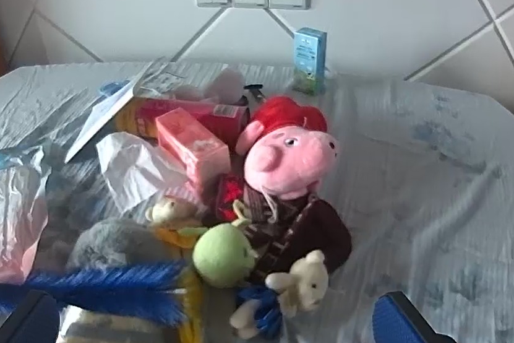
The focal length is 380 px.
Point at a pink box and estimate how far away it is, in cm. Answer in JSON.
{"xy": [194, 140], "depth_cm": 47.5}
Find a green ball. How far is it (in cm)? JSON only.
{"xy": [222, 255], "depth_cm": 37.9}
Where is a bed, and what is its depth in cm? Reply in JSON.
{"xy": [441, 205], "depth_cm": 46.8}
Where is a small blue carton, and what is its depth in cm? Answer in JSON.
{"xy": [310, 60], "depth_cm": 64.0}
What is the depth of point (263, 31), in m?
0.842
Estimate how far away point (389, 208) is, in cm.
47.5
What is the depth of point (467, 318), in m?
0.349
